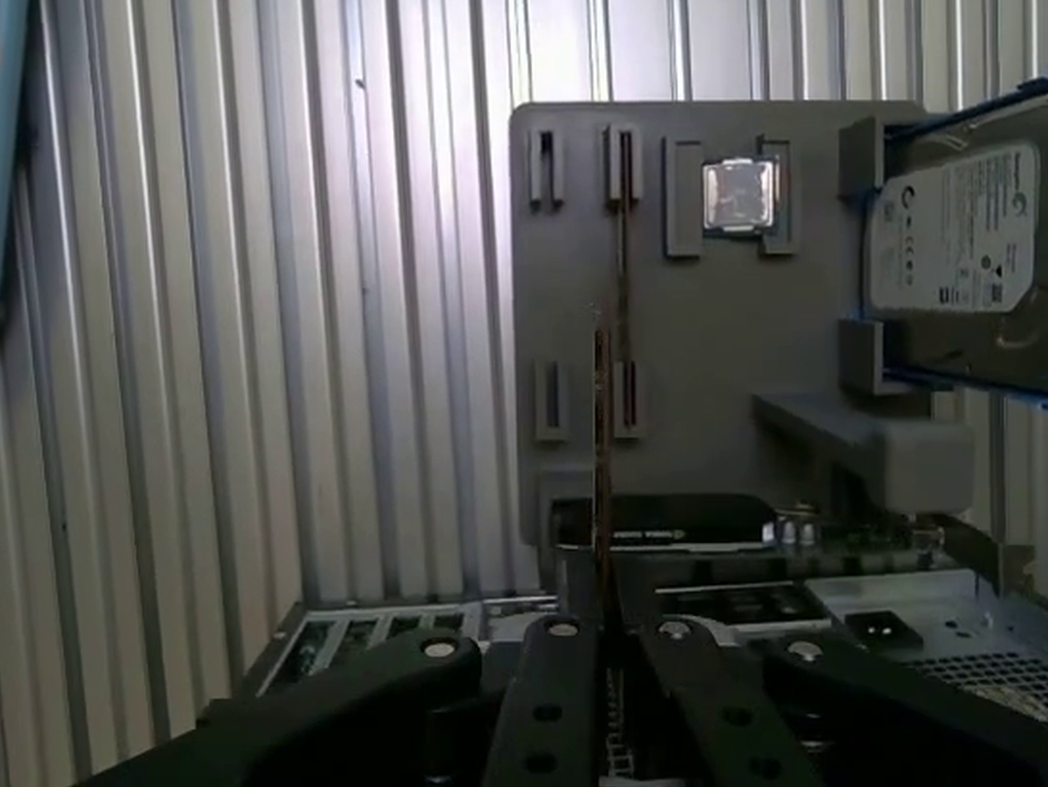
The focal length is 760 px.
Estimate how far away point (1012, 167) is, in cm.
26.1
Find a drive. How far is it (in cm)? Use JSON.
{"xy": [989, 244], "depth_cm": 27.5}
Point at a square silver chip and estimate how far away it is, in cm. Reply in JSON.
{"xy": [739, 196], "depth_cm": 35.5}
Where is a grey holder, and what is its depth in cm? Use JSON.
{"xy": [567, 294], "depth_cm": 36.3}
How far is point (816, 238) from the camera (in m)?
0.368
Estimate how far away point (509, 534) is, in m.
0.378
